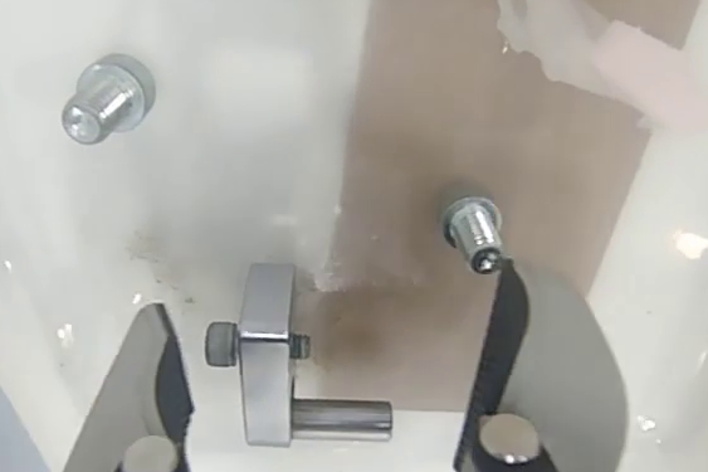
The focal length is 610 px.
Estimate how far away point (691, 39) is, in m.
0.113
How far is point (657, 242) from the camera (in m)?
0.139
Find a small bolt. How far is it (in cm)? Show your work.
Pixel: (111, 97)
Edges: (77, 85), (142, 119)
Size in the image = sqrt((142 - 77)**2 + (119 - 85)**2) = 73 px
Actual size ~ 1.3 cm
Distance = focal length * actual size / size in the image = 610 * 1.3 / 73 = 10.9 cm
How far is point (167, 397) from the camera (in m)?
0.105
